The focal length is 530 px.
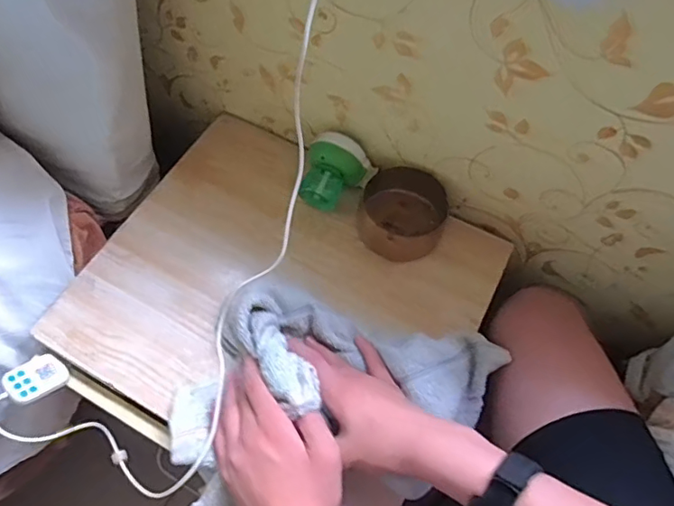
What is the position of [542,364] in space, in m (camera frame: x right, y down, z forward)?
(0.191, 0.104, 0.506)

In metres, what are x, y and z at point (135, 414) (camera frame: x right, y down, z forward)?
(-0.194, 0.155, 0.505)

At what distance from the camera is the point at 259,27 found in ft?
1.792

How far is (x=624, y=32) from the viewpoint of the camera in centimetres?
39.0

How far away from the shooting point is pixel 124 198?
624 millimetres

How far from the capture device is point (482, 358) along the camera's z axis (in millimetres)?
523

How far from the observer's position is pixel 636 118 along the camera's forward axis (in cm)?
43.6

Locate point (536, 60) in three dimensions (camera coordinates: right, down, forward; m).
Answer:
(0.161, -0.155, 0.439)

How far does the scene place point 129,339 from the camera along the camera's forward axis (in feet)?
1.730

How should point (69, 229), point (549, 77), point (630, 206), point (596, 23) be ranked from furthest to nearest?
point (69, 229), point (630, 206), point (549, 77), point (596, 23)

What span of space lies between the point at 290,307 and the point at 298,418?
0.370 feet

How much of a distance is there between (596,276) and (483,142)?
8.18 inches

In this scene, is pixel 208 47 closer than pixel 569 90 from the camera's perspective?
No

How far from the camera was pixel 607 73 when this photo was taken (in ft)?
1.376

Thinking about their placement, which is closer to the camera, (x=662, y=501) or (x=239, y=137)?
(x=662, y=501)

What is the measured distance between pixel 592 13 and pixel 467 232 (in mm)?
271

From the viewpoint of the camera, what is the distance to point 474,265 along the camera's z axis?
596 millimetres

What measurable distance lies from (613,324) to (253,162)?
470 mm

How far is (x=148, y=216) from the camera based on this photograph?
1.958ft

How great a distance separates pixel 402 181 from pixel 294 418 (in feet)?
1.055

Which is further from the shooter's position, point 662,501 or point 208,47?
point 208,47

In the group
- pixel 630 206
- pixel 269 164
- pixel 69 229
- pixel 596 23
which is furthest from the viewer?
pixel 269 164

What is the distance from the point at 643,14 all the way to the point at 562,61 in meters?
0.064
